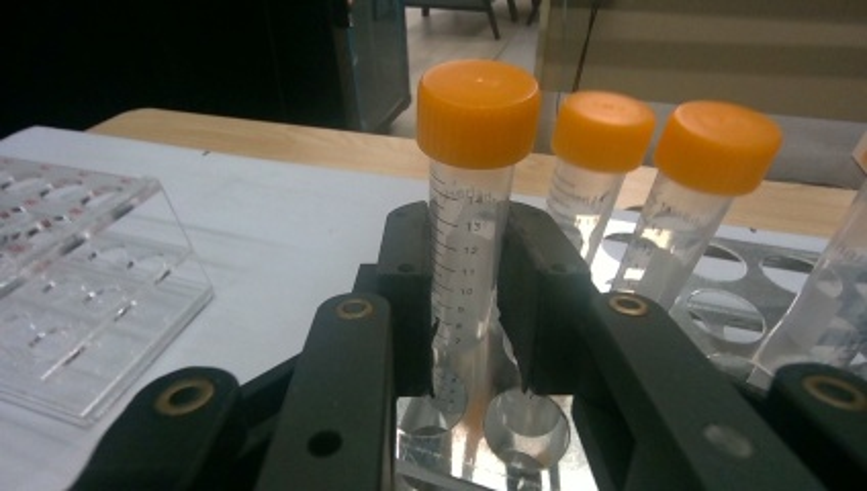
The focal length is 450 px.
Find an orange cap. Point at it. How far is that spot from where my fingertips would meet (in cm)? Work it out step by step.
Where the fingertips would meet: pixel (468, 271), depth ≈ 11.2 cm
Orange cap: pixel (479, 103), depth ≈ 6.4 cm
Forward = object depth - fingertip depth = 6.4 - 11.2 = -4.8 cm
Right of the fingertips ≈ -0.2 cm
Down from the fingertips ≈ -2.7 cm
Straight-line distance = √(forward² + right² + down²) = √((-4.8)² + (-0.2)² + (-2.7)²) = 5.5 cm
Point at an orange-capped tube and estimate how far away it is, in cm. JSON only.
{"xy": [604, 127], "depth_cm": 9.3}
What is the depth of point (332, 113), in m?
1.433
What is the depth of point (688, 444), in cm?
4.7
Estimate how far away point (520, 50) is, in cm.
285.3
